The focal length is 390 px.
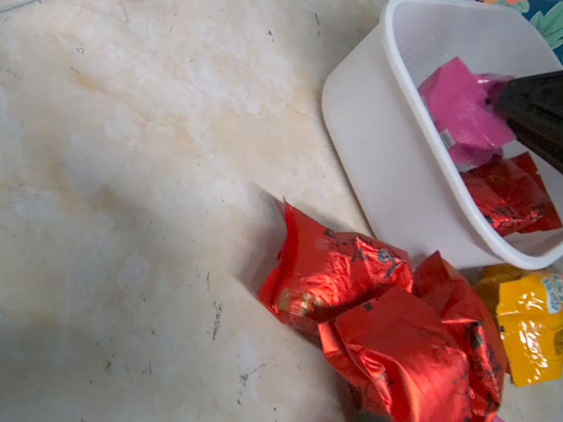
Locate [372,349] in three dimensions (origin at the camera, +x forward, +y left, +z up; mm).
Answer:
(183, -36, -55)

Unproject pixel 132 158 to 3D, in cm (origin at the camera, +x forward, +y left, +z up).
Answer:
(18.2, 7.4, 2.4)

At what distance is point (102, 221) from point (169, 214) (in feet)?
0.112

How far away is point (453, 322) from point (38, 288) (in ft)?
0.626

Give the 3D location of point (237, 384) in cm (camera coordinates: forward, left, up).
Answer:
(18.0, 2.1, -7.4)

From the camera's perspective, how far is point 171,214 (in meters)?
0.187

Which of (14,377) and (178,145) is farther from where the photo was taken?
(178,145)

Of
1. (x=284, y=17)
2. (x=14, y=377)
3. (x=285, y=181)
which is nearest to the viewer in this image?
(x=14, y=377)

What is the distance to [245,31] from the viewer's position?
270 mm

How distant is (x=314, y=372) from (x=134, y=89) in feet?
0.547

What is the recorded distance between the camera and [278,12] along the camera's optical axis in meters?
0.302

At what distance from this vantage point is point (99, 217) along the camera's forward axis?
16.2 centimetres

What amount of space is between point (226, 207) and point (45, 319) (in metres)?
0.105

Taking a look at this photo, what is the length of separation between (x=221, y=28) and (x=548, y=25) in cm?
40.5

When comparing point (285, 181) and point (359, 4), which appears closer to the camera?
point (285, 181)

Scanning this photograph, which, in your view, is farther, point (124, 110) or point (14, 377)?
point (124, 110)

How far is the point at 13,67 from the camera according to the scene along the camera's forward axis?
157 mm

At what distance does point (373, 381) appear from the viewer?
0.178 metres

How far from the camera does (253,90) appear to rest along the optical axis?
25.5cm

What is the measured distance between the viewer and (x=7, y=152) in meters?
0.144

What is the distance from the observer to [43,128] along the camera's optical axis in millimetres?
158

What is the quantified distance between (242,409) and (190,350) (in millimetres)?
34

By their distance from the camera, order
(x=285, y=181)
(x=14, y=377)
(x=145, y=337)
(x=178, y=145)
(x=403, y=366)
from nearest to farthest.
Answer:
(x=14, y=377)
(x=145, y=337)
(x=403, y=366)
(x=178, y=145)
(x=285, y=181)
